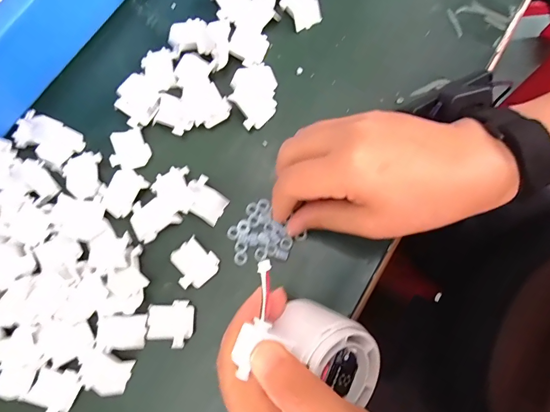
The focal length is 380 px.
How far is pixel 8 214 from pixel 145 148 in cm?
10.5

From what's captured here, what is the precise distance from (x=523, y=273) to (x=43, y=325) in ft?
1.389

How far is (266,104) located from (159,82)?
90mm

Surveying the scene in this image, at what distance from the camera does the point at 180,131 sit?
0.298 m

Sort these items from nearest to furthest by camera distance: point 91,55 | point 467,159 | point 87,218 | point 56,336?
point 467,159, point 56,336, point 87,218, point 91,55

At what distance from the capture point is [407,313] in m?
0.417

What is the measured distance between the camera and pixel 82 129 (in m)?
0.307

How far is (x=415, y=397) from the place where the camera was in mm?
384

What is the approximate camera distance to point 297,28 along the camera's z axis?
318 mm

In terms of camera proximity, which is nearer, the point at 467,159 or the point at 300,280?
the point at 467,159

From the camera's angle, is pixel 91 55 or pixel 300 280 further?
pixel 91 55

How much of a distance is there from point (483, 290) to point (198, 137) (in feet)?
1.068

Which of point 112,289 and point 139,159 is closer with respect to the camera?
point 112,289

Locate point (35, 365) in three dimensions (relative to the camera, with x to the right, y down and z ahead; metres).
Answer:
(-0.164, 0.109, 0.261)

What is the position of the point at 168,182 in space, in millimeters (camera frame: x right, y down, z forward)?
(-81, -18, 289)

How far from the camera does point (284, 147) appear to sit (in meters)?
0.246

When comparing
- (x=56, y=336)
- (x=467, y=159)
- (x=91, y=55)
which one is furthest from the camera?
(x=91, y=55)

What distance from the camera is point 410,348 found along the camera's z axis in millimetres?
406

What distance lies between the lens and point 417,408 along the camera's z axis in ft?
1.245

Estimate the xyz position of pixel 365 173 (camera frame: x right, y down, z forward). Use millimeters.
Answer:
(48, -17, 204)

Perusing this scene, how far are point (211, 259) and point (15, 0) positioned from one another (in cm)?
21.5

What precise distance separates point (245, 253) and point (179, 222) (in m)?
0.055

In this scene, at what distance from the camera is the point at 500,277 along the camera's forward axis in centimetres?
38.9
